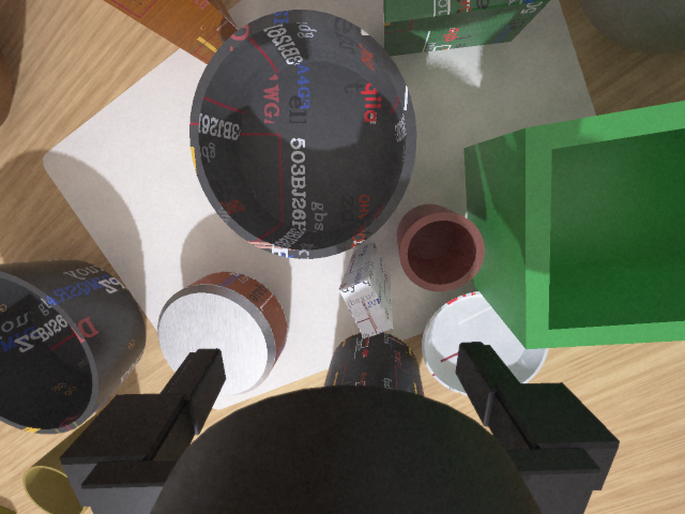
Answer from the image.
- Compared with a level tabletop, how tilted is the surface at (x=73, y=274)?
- 79 deg
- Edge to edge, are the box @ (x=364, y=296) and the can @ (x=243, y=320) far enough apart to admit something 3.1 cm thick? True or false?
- true
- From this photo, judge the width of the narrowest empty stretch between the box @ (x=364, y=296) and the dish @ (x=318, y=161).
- 1.0 cm
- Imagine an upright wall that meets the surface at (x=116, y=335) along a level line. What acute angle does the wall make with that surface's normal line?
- 80 deg
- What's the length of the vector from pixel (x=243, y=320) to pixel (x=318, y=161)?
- 11.2 cm
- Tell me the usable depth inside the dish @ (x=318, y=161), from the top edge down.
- 3.9 cm
